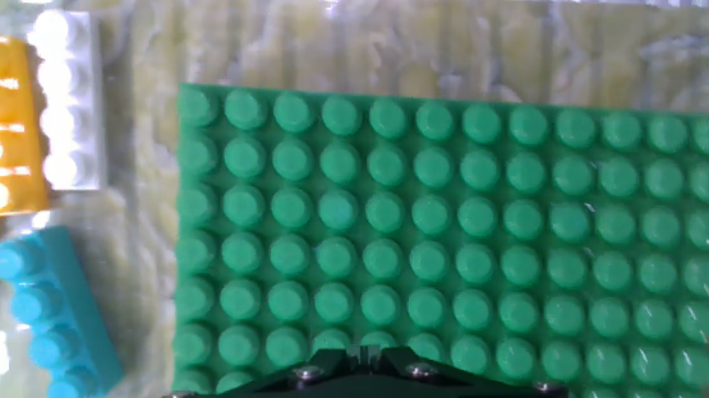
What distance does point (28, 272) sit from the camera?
0.397 meters

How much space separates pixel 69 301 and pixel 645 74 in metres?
0.466

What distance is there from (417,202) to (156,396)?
0.258 metres

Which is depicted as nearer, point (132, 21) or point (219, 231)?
point (219, 231)

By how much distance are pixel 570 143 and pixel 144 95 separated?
31.2 centimetres

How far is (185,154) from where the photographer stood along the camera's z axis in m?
0.384

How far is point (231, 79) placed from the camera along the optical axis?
44.3 cm

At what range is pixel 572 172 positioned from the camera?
38.8 centimetres

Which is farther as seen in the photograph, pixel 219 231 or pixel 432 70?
pixel 432 70

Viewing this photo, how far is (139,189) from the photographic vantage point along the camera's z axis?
44.7 cm

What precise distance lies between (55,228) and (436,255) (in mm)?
280

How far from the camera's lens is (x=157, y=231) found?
0.450 metres

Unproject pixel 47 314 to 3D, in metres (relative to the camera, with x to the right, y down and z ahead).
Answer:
(-0.206, 0.078, 0.399)

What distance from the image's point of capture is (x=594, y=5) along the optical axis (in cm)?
44.6

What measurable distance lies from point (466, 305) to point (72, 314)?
0.910 feet

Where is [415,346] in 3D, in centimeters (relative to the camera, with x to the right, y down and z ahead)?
(4.2, 10.1, 39.4)

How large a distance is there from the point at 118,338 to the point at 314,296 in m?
0.170

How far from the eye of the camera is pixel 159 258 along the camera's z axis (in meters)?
0.451

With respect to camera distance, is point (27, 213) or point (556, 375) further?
point (27, 213)

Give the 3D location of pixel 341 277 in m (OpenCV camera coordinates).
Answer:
(-0.009, 0.054, 0.398)

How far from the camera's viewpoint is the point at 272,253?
1.282ft
